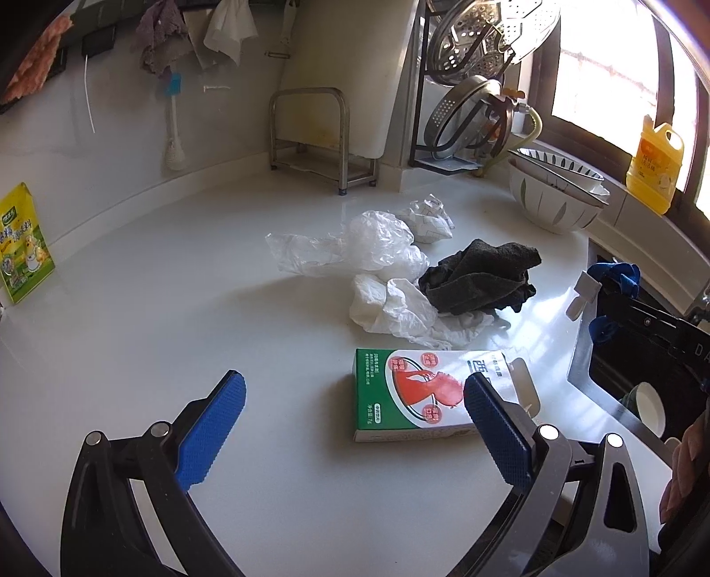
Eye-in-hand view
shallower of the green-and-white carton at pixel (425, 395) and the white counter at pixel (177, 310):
The green-and-white carton.
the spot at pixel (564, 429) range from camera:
0.14 metres.
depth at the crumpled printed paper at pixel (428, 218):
0.27 metres.
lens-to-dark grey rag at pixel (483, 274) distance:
0.19 metres.
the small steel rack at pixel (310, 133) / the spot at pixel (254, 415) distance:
0.42 metres.
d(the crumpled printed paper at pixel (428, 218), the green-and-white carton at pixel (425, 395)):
0.20 metres.
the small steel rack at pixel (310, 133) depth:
0.38 metres.
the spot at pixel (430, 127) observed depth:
0.35 metres.
